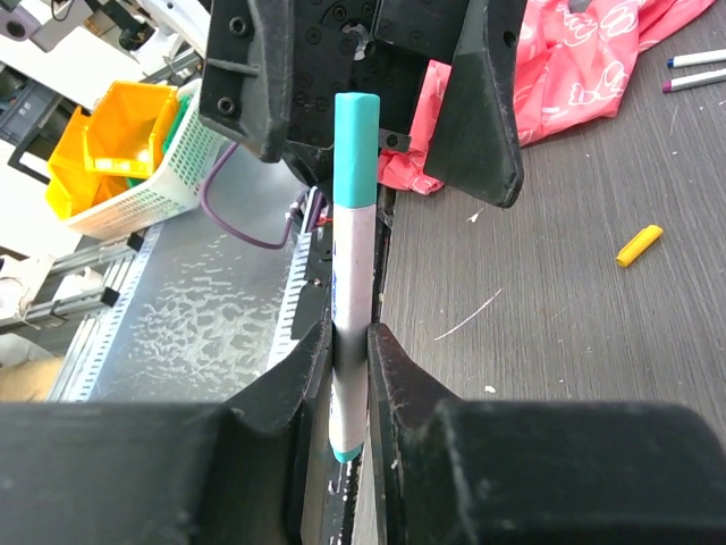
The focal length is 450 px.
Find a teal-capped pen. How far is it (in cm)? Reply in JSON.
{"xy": [347, 284], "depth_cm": 13.1}
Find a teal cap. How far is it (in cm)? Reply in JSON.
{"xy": [356, 142], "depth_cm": 11.7}
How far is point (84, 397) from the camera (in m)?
0.660
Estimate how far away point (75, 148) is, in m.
0.760
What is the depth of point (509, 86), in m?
0.167
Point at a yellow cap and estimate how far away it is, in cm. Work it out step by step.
Location: (639, 243)
Edge pixels: (617, 264), (658, 226)
Apparent span = sqrt((658 - 617)**2 + (264 - 226)**2) = 56 px
Actual span ~ 4.6 cm
Depth = focal length * actual span / apparent span = 450 * 4.6 / 56 = 37.0 cm
